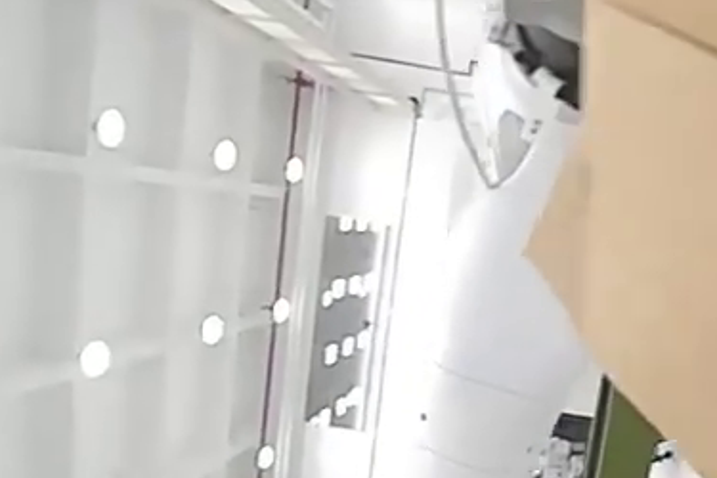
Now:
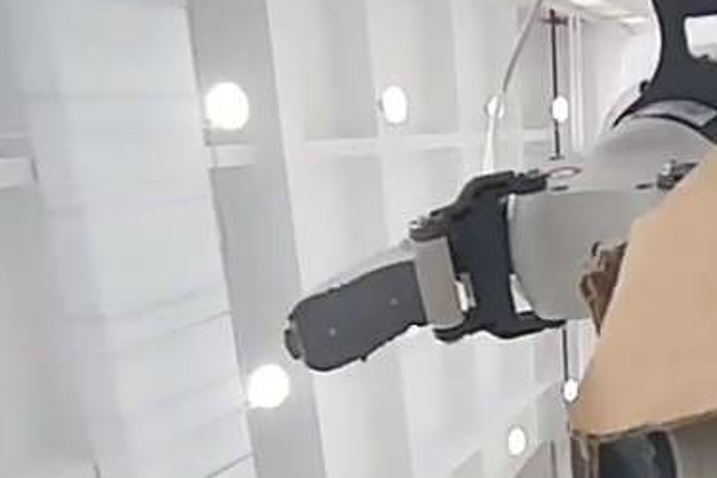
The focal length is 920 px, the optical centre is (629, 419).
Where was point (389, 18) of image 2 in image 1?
[120, 36]
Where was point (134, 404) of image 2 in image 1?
out of view
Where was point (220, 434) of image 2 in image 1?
out of view
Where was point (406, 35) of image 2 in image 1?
[137, 58]
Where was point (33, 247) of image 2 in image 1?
out of view
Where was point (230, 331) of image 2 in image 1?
out of view
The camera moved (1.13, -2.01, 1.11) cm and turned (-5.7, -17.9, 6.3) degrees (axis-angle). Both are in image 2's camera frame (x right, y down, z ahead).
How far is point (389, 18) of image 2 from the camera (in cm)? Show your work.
In image 1: (120, 36)
Lens distortion: too large to triangulate
Depth by eye ~ 528.8 cm
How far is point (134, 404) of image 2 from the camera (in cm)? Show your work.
In image 1: out of view, so can't triangulate
Depth by eye ~ 405.2 cm
